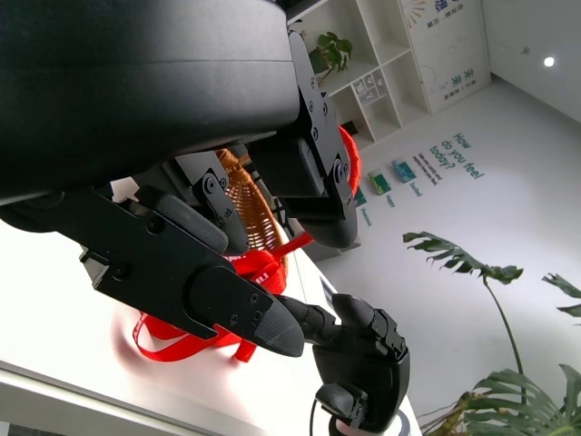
Prompt: How far is point <401, 60> from where the picture was taken? Measure in millimetres. Digits only.
Response: 3813

Prompt: What's the distance to point <307, 381> from the camera position? Measure in millimetres. Digits only.
Response: 521

Prompt: closest to cam between point <473, 66> and point <41, 315>?
Response: point <41, 315>

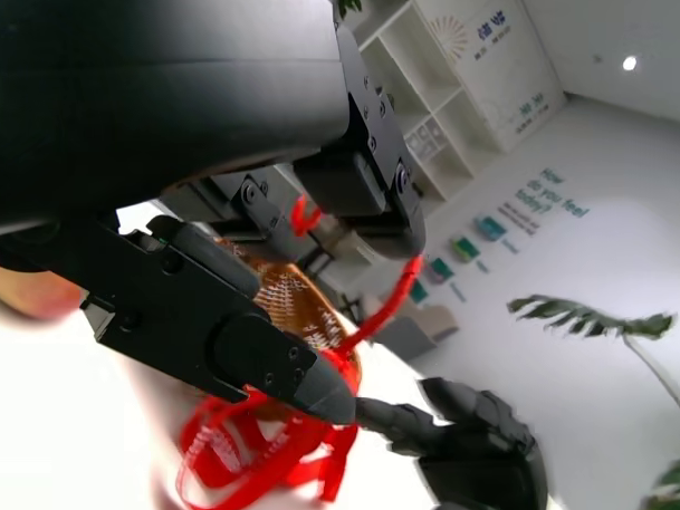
Prompt: How far is point <425, 133> from where the picture was taken? Measure in millimetres. Digits only.
Response: 4021

Prompt: What's the distance to point <478, 99> from the camera position? Measure in millimetres. Digits only.
Response: 3799

Prompt: closest to cam between point <533, 16> and point <637, 475>?
Response: point <637, 475>

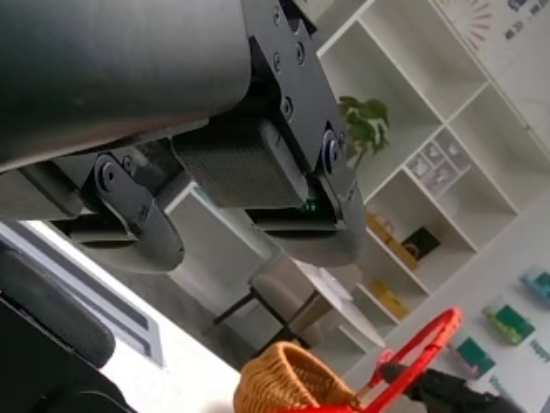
Prompt: How far is point <524, 282> from where the picture was taken? Measure in millimetres. Digits only.
Response: 3704

Prompt: What's the distance to point <512, 213> from the camera position? Measure in millimetres. Digits only.
Response: 4134

Prompt: closest to cam between point <158, 329> and point <519, 254>?
Response: point <158, 329>

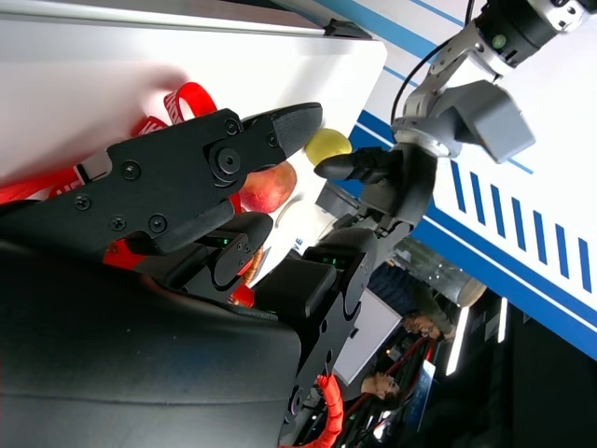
Prompt: How far is point <71, 76> from where the picture was taken? Measure in millimetres. Digits only.
Response: 179

Prompt: What's the distance to point <547, 211> from the camera position? Measure in millimetres. Digits only.
Response: 1021

Prompt: closest to cam between point <240, 352> and point <303, 77>?
Response: point <240, 352>

